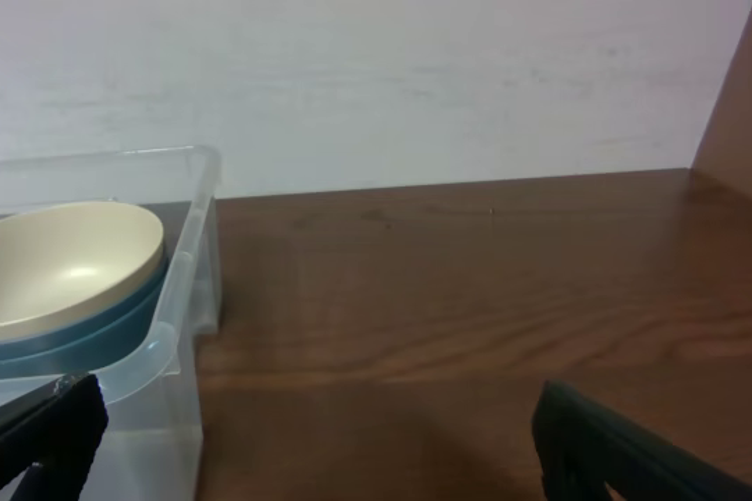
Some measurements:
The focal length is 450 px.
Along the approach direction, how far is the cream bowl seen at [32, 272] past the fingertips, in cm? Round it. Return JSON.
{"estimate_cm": 24}
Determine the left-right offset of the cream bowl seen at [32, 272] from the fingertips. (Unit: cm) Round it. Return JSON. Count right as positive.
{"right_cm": -22}
